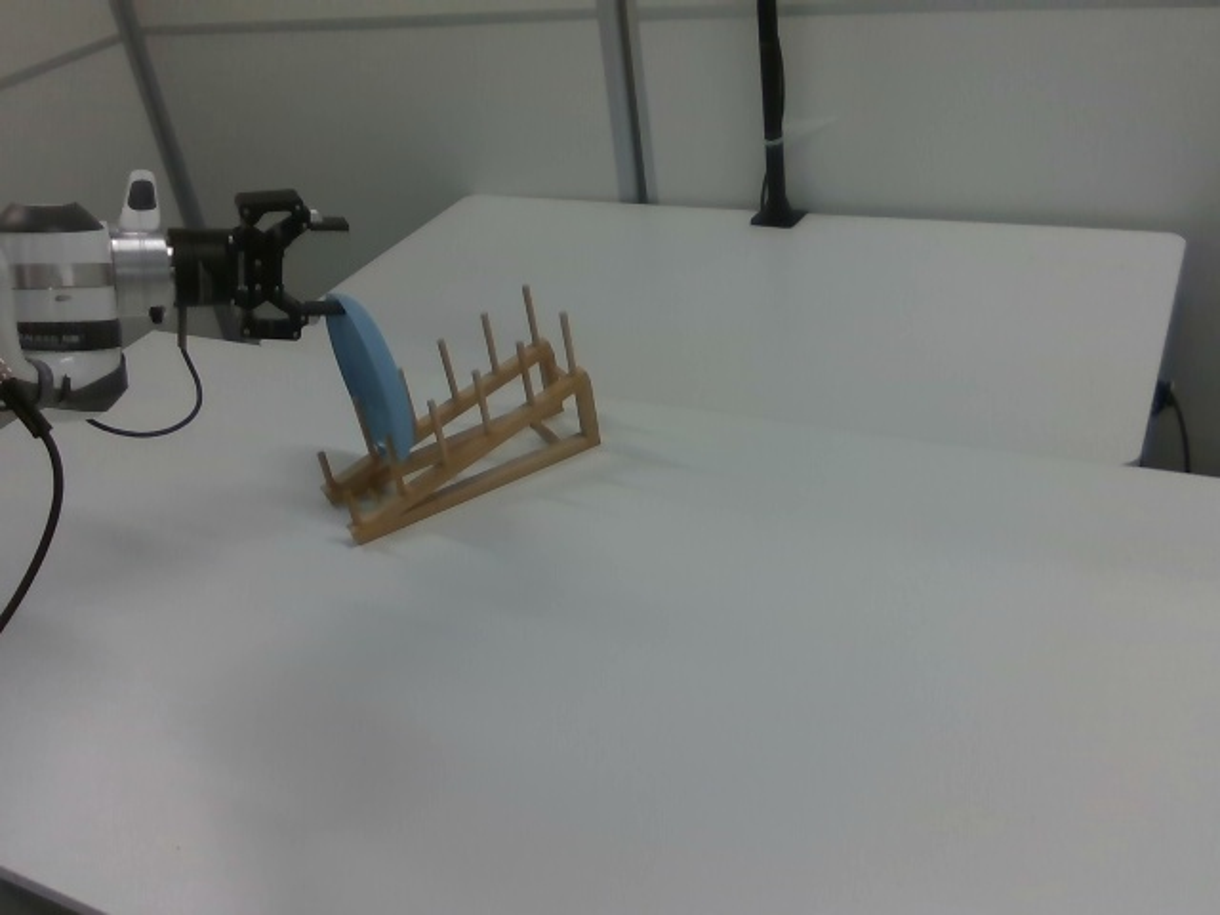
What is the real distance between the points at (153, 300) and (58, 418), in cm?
15.6
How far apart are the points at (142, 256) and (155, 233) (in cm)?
2.9
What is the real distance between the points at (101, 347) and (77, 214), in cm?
11.2
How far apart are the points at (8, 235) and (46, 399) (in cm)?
15.0
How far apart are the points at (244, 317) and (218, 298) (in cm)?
5.4
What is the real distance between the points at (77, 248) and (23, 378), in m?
0.154
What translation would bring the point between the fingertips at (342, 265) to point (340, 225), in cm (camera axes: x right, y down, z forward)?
0.6, -3.4, -3.5
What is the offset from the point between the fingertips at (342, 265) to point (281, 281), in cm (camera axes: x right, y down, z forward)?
-5.3, 2.0, -3.2
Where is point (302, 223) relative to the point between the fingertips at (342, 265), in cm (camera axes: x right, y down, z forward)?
-2.6, -3.2, -5.5
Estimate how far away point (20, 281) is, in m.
0.934
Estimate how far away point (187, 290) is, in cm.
108.5
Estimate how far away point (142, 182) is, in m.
1.082
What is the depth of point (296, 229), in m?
1.125
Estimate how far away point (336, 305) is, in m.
1.192
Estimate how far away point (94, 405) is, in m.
0.973
